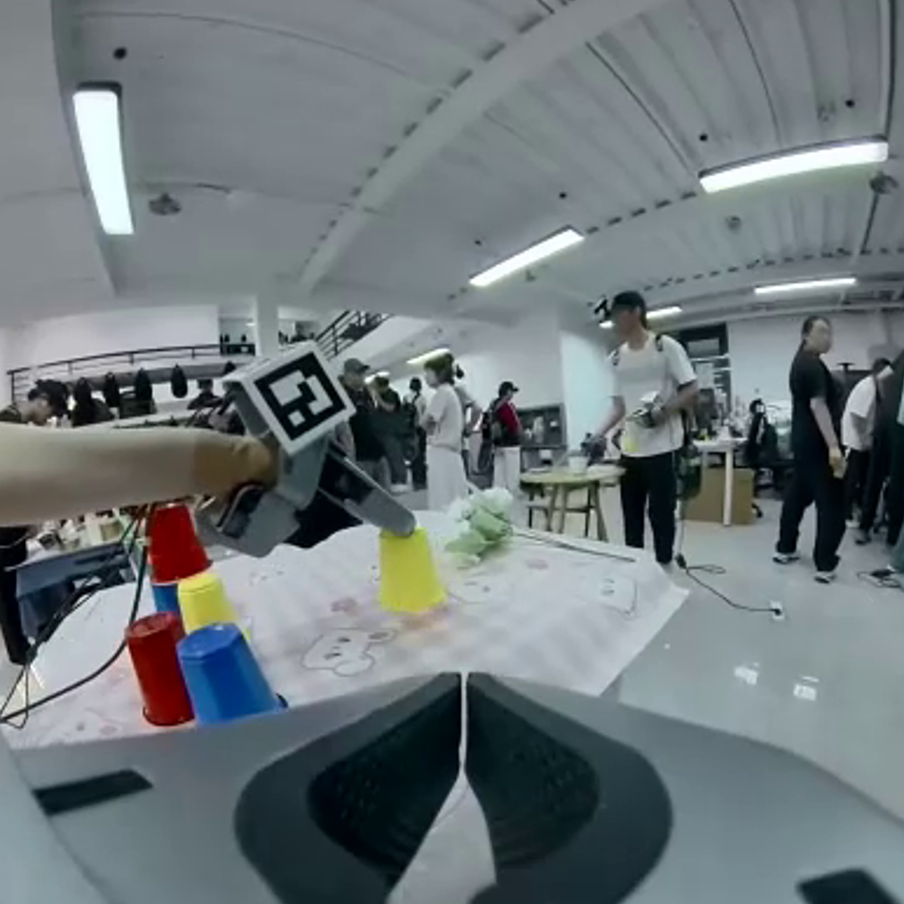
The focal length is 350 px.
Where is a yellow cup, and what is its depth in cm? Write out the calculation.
Pixel: (413, 586)
Endpoints: (412, 535), (412, 612)
Span in pixels = 612 - 535 = 77 px
Real span ~ 7.5 cm
Distance from the camera = focal length * real span / span in pixels = 350 * 7.5 / 77 = 34.1 cm
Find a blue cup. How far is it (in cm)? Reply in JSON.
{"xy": [226, 682], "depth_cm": 19.0}
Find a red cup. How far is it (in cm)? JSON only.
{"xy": [158, 633], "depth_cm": 21.3}
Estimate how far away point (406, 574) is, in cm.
32.7
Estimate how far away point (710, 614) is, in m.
1.572
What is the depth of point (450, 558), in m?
0.544
